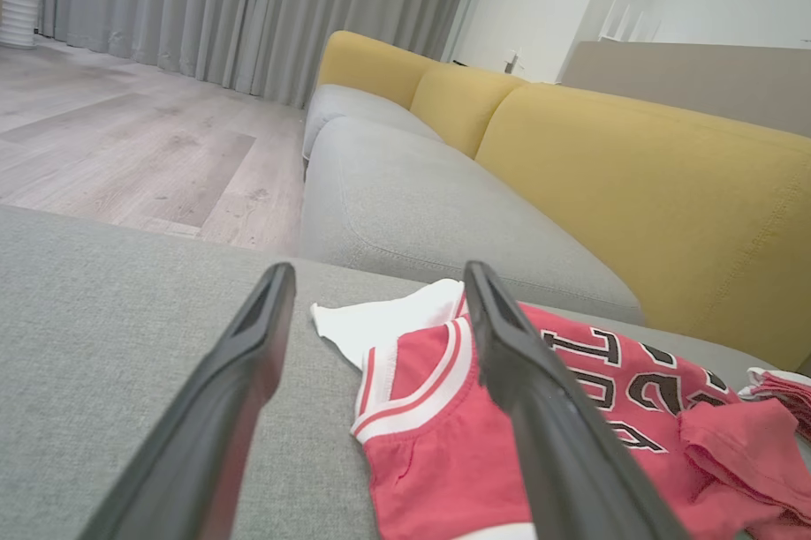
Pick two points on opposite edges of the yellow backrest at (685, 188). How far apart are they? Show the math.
True size ≈ 41.0 cm
Opposite edges: (646, 316), (708, 116)
Size in pixels = √((708 - 646)² + (316 - 116)²) = 209 px
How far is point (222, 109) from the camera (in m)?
2.614
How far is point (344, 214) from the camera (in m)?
0.711
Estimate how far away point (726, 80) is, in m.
1.095
